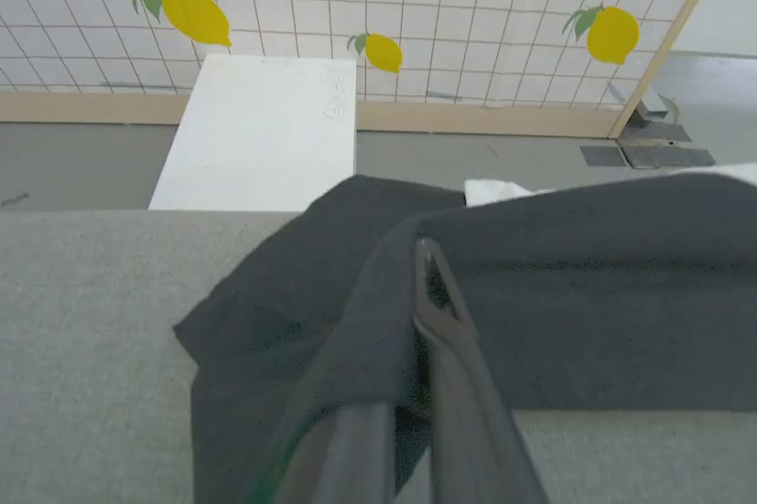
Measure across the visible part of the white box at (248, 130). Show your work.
Actual span ≈ 22.4 cm
Edge pixels: (178, 129), (355, 134)
Apparent span = √((355 − 178)² + (134 − 129)²) = 177 px
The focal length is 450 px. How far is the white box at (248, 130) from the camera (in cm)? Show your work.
Depth = focal length × actual span / apparent span = 450 × 22.4 / 177 = 56.9 cm
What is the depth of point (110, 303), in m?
0.187
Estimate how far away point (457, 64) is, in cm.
68.6
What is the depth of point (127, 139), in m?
0.742
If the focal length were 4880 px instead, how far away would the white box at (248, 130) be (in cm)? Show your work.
Depth = focal length × actual span / apparent span = 4880 × 22.4 / 177 = 617.6 cm
